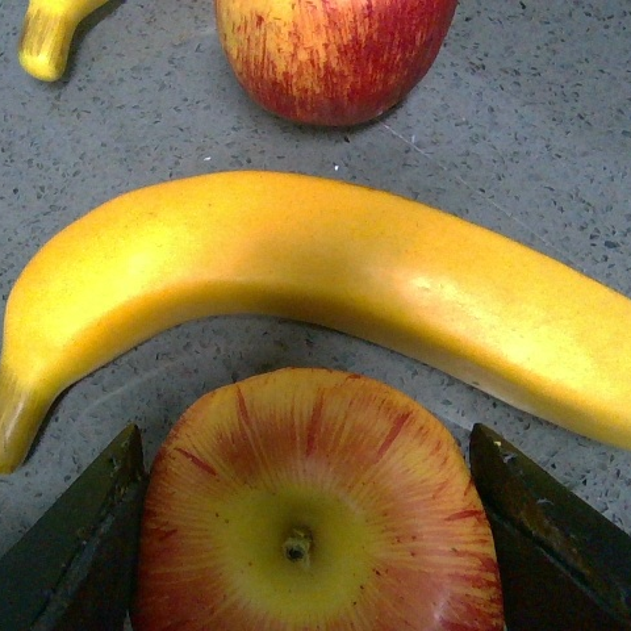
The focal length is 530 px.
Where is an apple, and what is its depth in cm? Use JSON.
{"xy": [312, 502], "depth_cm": 7.8}
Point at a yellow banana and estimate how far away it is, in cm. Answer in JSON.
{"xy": [368, 263], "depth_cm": 12.9}
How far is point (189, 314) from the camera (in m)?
0.146
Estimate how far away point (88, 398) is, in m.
0.158
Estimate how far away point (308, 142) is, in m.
0.183
